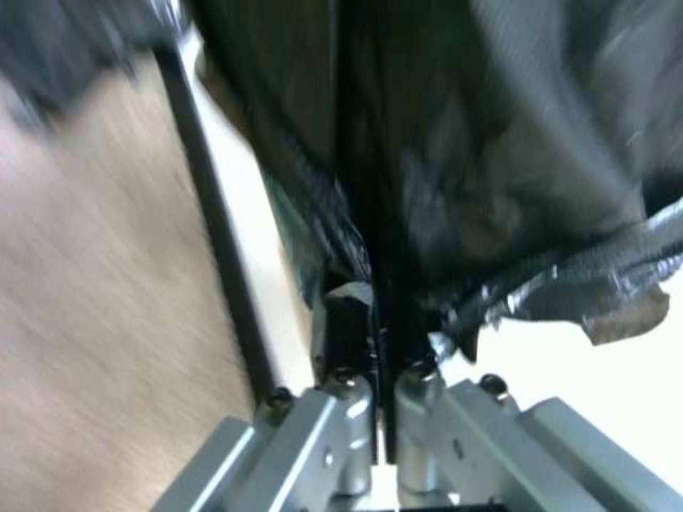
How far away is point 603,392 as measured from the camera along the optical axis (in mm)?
369
